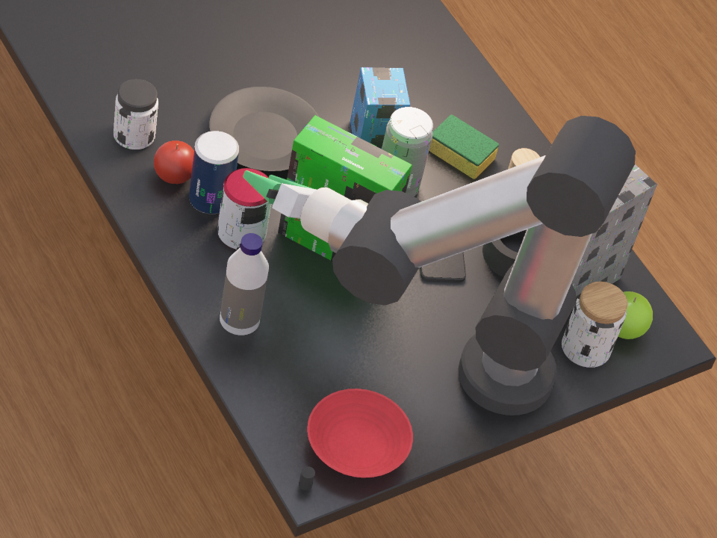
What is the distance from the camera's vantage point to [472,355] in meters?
2.86

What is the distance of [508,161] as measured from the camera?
3.16 m

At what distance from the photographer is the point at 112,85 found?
3146 millimetres

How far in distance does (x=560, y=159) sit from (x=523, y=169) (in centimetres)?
7.2

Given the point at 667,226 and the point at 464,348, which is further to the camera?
the point at 667,226

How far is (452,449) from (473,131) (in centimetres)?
58.8

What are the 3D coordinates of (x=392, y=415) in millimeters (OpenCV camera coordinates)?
(48, 206, 2795)

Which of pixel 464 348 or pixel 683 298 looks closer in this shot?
pixel 464 348

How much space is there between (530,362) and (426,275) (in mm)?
294

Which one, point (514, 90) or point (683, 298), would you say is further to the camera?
point (514, 90)

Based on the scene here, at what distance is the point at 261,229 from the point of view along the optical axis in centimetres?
294.4

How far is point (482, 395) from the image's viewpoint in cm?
283.0

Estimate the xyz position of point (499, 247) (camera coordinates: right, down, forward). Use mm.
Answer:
(212, -32, 2982)

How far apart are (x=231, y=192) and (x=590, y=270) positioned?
0.54m

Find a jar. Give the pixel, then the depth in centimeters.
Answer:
[135,114], 300.2 centimeters

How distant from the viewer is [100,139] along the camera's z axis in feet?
10.07

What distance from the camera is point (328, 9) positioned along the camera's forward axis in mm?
3325

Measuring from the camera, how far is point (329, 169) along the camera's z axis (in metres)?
2.85
